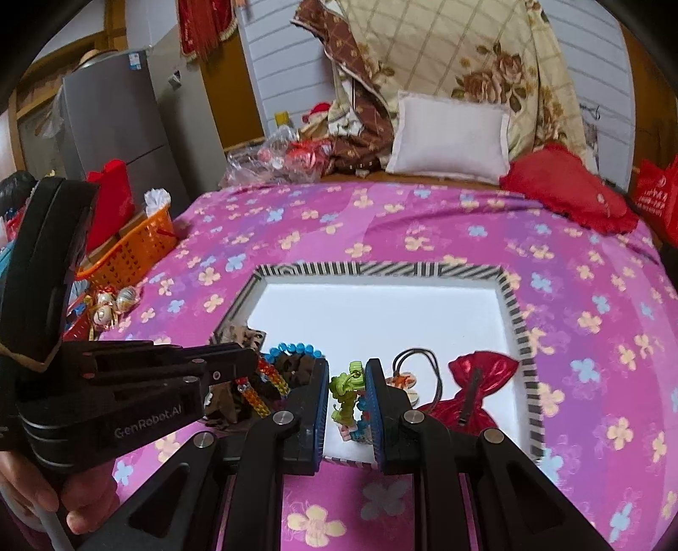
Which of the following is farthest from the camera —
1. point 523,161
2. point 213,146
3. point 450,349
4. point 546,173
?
point 213,146

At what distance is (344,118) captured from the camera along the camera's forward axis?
32.27 inches

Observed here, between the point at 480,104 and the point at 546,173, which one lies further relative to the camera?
the point at 480,104

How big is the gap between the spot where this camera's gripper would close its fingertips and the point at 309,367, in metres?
0.130

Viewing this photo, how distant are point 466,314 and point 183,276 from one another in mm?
486

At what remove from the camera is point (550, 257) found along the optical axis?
12.88 inches

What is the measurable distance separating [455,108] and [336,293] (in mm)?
851

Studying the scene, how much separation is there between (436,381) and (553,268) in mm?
286

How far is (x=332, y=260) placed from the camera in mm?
411

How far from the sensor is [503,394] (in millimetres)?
201

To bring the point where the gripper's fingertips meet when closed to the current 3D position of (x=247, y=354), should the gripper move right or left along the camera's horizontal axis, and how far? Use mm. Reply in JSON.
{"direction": "left", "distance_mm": 62}

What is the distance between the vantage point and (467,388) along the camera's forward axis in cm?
20.1

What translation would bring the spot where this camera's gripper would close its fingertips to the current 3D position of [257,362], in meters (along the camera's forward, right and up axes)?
(0.038, -0.058, -0.005)

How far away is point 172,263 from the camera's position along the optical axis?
529 mm

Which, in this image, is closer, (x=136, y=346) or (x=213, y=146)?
(x=136, y=346)

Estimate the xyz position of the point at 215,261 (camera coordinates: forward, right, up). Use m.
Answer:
(0.485, -0.257, 0.081)

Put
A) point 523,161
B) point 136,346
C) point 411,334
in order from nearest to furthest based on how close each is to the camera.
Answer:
point 136,346
point 411,334
point 523,161

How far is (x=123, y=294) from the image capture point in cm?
40.4

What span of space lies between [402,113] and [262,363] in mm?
978

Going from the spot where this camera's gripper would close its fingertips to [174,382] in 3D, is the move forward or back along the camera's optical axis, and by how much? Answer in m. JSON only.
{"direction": "back", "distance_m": 0.038}

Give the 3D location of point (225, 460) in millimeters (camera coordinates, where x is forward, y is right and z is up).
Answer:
(61, -34, -46)

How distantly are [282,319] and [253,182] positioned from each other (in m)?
0.708

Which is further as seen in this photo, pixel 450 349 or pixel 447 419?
pixel 450 349

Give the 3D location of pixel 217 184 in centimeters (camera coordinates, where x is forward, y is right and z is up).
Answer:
(147.4, -82.3, 77.7)

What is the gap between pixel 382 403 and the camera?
8.3 centimetres

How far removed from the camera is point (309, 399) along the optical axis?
8.7cm

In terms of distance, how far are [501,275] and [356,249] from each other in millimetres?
231
